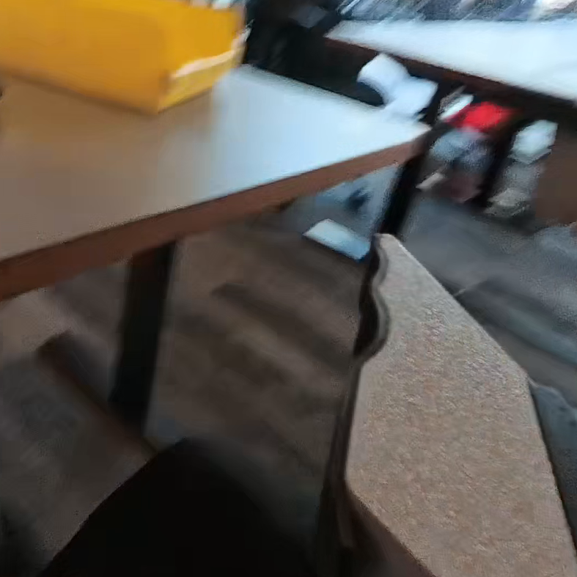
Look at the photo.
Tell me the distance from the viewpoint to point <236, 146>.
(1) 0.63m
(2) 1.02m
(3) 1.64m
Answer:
1
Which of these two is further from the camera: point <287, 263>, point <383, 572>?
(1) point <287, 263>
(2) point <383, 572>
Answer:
1
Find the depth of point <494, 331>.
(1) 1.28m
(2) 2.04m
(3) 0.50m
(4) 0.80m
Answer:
2
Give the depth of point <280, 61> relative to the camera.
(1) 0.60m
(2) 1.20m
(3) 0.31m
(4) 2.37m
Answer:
4
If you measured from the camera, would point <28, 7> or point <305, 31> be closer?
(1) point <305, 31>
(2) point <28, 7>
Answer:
2
